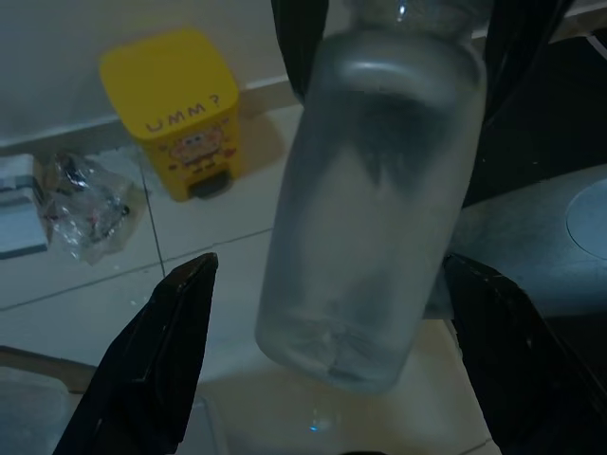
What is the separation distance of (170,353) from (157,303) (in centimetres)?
1.1

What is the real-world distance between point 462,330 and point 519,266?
15.9cm

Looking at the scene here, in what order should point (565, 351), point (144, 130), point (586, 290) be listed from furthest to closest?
point (144, 130) > point (586, 290) > point (565, 351)

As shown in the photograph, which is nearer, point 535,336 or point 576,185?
point 535,336

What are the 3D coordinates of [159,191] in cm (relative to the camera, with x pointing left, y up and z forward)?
(35.1, 8.8, 91.3)

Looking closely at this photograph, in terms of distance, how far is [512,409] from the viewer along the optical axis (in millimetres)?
76

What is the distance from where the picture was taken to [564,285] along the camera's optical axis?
0.223m

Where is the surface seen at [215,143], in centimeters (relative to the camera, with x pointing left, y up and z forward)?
(18.6, 17.7, 79.0)

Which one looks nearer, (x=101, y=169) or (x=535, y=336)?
(x=535, y=336)

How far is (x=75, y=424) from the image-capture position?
60mm

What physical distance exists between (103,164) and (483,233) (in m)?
0.936

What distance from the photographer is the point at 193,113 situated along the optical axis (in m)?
0.706

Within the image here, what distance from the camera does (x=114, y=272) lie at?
83.2cm

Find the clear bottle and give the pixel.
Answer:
[370, 199]

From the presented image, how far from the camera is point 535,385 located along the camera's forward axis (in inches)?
2.79

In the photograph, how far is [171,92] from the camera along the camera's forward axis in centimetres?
71.2

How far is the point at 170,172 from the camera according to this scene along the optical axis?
2.621 feet
